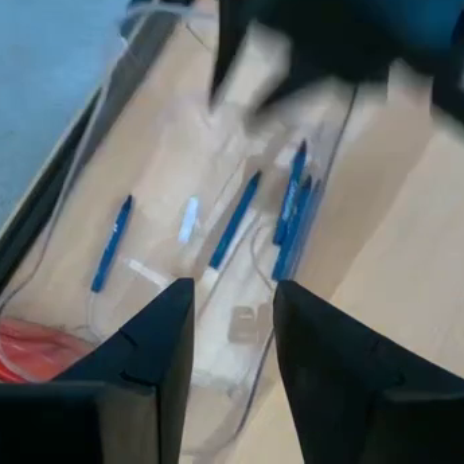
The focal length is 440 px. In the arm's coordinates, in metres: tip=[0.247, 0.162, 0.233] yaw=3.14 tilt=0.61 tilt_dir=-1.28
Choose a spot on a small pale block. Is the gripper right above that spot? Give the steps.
Small pale block: pixel (241, 322)
Spot straight below the gripper: (272, 319)
Error right in the image ≈ -0.024 m
Error up in the image ≈ -0.002 m
Image right, in the arm's axes = (cos(yaw), sin(yaw)) = (cos(3.14), sin(3.14)) = (-1.000, 0.002)
Image up, in the arm's axes = (-sin(yaw), cos(yaw)) = (-0.002, -1.000)
Move = error right · image right + error up · image up = -0.024 · (-1.000, 0.002) + (-0.002) · (-0.002, -1.000) = (0.024, 0.002) m
New position = tip + move = (0.247, 0.162) + (0.024, 0.002) = (0.271, 0.164) m
Length of the move = √(0.024² + 0.002²) = 0.024 m
Lined up (within 0.02 m)? 0.024 ≥ 0.02, so no
